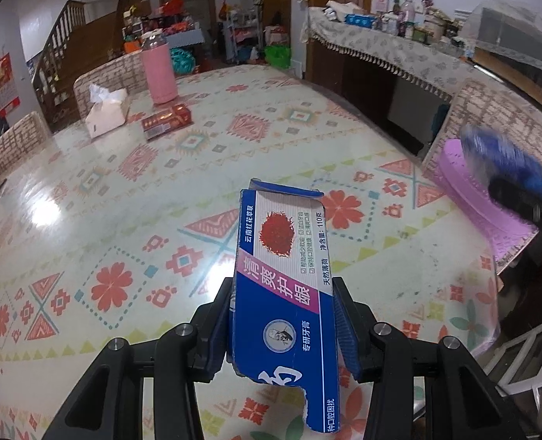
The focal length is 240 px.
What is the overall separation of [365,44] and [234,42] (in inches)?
119.17

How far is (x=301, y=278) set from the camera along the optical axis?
10.7 cm

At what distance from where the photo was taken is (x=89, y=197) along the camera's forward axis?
280mm

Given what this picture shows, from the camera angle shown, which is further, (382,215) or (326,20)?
(326,20)

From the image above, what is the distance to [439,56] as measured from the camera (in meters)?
0.626

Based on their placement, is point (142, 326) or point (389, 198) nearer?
point (142, 326)

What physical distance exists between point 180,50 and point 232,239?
2.669 metres

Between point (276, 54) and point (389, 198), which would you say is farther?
point (276, 54)

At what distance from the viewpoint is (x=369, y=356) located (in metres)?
0.065

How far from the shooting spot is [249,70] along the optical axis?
599mm

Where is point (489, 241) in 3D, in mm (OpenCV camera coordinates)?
(267, 26, 201)

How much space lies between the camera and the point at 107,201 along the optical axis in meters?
0.269

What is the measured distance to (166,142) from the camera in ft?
1.155

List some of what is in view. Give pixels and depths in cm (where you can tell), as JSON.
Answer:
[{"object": "basket", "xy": [476, 195], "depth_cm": 21.8}, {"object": "patterned table", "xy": [129, 204], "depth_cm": 26.2}, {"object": "blue toothpaste box", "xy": [285, 273], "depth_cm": 10.7}, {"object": "tissue pack", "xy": [104, 112], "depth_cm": 38.3}, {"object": "wrapper", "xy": [514, 165]}, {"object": "red carton", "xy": [167, 119], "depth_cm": 36.0}]

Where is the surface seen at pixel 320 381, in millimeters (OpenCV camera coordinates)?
(19, 66, 80)

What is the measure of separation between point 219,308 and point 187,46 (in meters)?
3.147

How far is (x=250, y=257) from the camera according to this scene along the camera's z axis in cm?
10.7

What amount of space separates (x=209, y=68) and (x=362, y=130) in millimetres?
3234
